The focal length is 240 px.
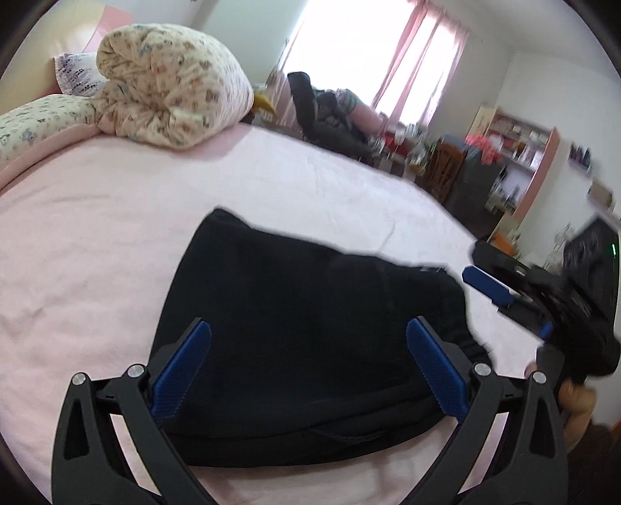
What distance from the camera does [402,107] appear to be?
6.889 ft

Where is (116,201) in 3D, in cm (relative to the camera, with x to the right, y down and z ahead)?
(-29.9, -8.1, 27.2)

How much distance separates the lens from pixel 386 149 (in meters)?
2.03

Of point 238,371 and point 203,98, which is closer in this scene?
point 238,371

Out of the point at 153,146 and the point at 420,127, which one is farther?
the point at 420,127

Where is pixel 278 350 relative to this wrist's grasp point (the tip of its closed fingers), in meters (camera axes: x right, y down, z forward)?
(-0.025, 0.043, 0.049)

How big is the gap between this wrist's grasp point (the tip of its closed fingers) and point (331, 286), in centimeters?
11.0

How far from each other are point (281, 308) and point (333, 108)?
1.59m

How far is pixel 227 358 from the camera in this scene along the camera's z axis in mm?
160

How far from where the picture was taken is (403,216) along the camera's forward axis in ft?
2.45

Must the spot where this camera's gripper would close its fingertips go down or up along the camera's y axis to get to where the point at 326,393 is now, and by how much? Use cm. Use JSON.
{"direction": "down", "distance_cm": 7.5}

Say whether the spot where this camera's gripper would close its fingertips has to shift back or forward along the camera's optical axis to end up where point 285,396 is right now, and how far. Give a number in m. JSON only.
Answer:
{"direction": "forward", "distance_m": 0.022}

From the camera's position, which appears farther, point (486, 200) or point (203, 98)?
point (486, 200)

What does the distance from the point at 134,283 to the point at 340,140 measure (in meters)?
1.60

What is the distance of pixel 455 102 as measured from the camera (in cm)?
207.5

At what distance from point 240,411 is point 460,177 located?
2098mm

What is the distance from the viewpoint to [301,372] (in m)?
0.17

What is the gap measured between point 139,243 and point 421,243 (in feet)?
2.11

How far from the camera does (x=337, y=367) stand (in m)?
0.19

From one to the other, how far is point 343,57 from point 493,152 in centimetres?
162.6

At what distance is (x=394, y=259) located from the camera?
47.3 cm

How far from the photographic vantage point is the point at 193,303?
179mm

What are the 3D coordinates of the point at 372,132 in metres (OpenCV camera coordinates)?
(0.488, -0.938, 1.638)

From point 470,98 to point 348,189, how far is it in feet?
9.65

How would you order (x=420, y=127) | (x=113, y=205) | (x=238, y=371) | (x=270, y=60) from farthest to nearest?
(x=420, y=127)
(x=270, y=60)
(x=113, y=205)
(x=238, y=371)

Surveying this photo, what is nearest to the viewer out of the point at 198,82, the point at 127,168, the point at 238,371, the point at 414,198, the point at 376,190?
the point at 238,371

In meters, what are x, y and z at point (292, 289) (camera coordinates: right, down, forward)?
(-0.016, 0.034, 0.223)
